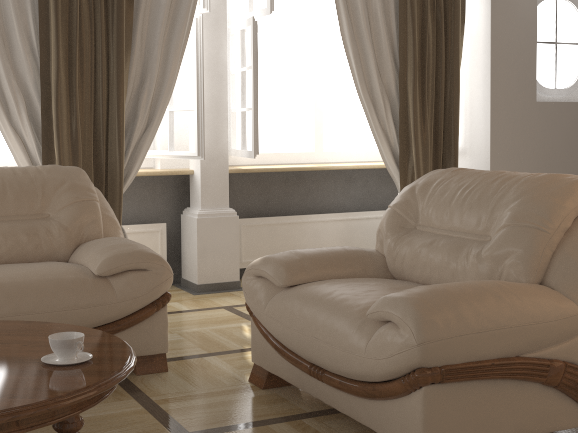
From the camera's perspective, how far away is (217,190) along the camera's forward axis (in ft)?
19.2

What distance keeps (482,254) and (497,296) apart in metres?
0.36

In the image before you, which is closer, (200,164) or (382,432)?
(382,432)

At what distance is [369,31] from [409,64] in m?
0.35

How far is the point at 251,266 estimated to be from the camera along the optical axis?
371 cm

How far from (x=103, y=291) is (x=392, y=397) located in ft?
4.89

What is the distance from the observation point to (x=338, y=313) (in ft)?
10.2

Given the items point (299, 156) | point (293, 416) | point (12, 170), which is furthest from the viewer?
point (299, 156)

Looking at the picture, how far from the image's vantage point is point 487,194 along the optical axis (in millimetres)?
3362

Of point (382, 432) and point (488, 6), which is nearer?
point (382, 432)

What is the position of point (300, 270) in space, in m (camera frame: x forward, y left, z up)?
(3.55, -0.05, -0.21)

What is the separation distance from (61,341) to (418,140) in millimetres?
3772

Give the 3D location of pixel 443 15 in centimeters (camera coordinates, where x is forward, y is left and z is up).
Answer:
(603, -106, 137)

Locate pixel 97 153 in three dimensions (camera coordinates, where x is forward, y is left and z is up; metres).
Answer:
(5.08, 1.10, 0.36)

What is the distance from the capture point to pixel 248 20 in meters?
5.74

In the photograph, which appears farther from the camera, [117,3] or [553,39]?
[553,39]

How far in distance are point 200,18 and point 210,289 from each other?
5.74ft

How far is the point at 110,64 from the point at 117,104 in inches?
9.3

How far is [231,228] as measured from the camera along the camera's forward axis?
19.2 ft

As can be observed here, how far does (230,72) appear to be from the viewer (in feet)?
20.6

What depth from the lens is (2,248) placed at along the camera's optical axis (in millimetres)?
4066

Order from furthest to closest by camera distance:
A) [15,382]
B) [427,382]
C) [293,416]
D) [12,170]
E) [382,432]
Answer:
[12,170]
[293,416]
[382,432]
[427,382]
[15,382]

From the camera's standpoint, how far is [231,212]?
19.2ft
